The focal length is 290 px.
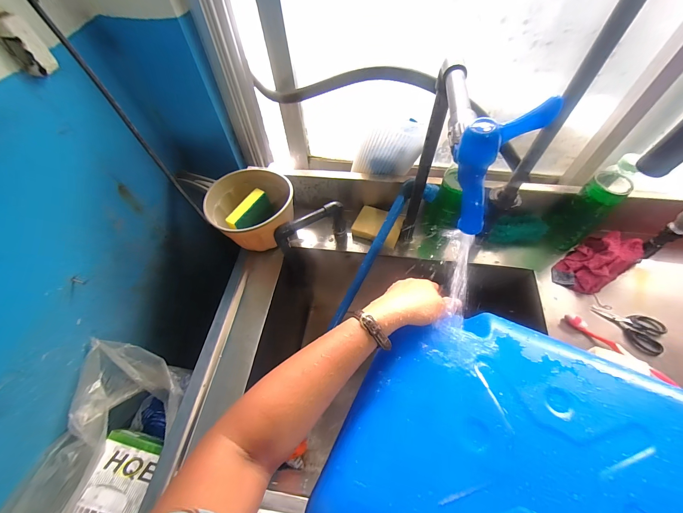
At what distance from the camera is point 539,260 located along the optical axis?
643mm

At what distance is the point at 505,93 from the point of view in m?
0.561

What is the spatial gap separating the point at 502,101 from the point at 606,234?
34.2cm

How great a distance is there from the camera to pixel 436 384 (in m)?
0.326

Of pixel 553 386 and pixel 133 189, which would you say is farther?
pixel 133 189

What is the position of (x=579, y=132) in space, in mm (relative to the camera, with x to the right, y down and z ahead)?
(492, -255, 598)

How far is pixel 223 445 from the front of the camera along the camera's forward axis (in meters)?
0.260

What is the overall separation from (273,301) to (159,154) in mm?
385

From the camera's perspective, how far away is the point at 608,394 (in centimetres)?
31.4

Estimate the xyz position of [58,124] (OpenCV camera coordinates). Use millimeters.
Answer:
(-402, -187, 412)

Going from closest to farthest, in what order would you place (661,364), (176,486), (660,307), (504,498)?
(176,486), (504,498), (661,364), (660,307)

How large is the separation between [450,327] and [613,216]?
53.6cm

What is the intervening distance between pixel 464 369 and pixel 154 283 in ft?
2.075

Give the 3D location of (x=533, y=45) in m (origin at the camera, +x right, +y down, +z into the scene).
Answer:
(0.324, -0.356, 0.489)

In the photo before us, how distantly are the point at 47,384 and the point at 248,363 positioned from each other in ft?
0.977

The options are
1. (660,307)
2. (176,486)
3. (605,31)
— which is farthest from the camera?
(660,307)

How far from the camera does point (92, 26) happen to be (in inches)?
17.35

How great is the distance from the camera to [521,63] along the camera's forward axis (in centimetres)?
51.3

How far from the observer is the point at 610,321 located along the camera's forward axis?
52.1cm

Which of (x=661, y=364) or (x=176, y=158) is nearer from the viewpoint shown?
(x=661, y=364)

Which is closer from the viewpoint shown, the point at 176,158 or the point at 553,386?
the point at 553,386

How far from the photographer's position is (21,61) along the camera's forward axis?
36.0 centimetres

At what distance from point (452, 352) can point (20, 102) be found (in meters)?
0.617
